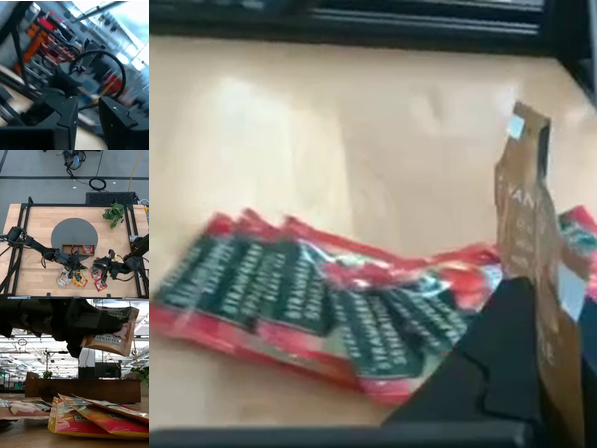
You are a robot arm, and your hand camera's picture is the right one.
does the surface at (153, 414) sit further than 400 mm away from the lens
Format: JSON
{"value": false}
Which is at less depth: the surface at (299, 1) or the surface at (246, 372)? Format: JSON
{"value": "surface at (246, 372)"}
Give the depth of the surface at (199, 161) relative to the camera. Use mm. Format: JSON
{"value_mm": 330}
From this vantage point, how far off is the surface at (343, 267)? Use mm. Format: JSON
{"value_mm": 242}
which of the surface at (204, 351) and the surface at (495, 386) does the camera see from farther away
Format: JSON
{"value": "surface at (204, 351)"}
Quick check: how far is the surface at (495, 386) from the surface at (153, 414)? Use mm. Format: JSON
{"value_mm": 179}
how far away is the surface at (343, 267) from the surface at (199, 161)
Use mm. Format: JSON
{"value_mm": 128}
